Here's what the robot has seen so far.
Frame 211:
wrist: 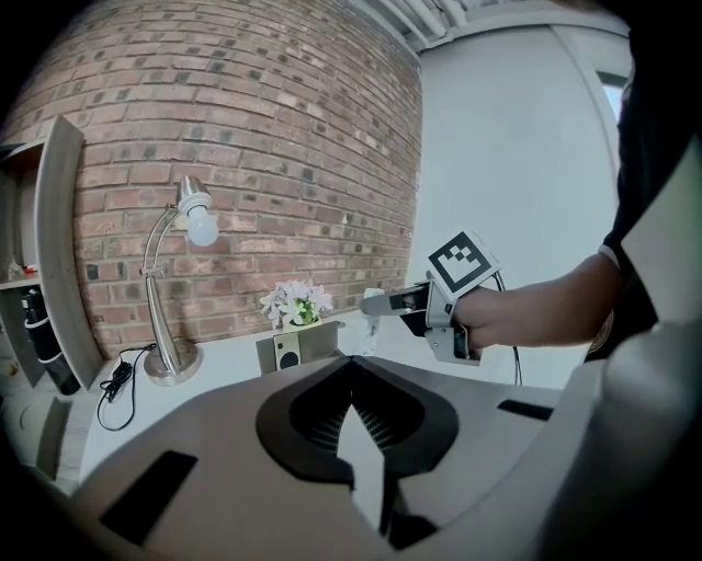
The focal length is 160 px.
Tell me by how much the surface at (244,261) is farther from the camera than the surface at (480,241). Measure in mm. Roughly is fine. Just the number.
272
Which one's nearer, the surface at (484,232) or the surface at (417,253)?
surface at (484,232)
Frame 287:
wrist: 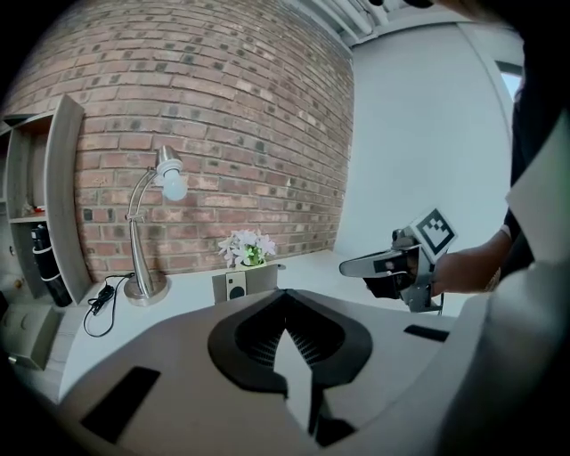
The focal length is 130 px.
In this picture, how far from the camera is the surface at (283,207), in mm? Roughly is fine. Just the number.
648
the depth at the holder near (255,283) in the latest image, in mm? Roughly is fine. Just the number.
296
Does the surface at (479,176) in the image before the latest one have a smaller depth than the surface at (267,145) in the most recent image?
nope
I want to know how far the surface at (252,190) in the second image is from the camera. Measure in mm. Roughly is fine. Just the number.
531
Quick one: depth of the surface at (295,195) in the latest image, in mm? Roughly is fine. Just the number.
668
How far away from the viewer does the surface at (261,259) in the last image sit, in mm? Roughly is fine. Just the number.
459
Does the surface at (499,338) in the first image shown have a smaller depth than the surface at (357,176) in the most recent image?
yep
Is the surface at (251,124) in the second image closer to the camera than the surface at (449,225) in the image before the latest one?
yep
